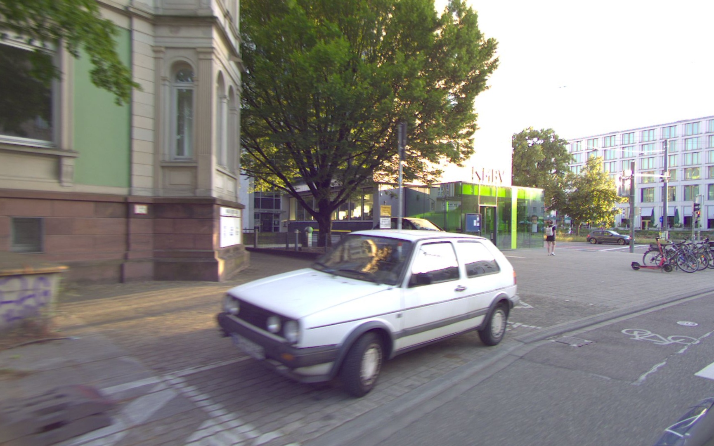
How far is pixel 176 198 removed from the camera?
9.01 metres

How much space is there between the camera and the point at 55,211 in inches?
304

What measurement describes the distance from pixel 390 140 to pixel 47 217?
8.93m

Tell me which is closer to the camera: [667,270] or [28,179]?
[28,179]

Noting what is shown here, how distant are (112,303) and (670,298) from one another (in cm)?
1076

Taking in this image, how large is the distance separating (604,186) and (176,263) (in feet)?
189

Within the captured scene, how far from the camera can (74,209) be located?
7.96 m

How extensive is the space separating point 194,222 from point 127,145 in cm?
212

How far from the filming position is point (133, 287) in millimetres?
7796

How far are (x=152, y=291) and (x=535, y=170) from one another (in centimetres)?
6243

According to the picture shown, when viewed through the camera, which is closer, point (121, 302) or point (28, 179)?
point (121, 302)

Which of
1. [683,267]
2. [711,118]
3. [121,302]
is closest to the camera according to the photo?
[121,302]

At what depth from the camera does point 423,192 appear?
2621cm

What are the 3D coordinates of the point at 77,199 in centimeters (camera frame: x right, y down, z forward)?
(-552, -46, 799)

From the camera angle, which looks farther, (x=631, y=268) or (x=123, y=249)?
(x=631, y=268)

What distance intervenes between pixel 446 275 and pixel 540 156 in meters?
59.7

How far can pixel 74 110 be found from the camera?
8.05 m

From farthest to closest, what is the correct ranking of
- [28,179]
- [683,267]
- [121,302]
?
1. [683,267]
2. [28,179]
3. [121,302]

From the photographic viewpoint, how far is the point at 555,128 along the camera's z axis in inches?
2414

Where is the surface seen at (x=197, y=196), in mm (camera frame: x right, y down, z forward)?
(-3529, -564, 9029)

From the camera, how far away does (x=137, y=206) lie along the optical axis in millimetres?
8758

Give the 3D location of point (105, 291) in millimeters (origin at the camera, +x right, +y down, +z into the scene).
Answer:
(-4606, 1204, 7396)

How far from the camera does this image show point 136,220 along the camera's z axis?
8.78m
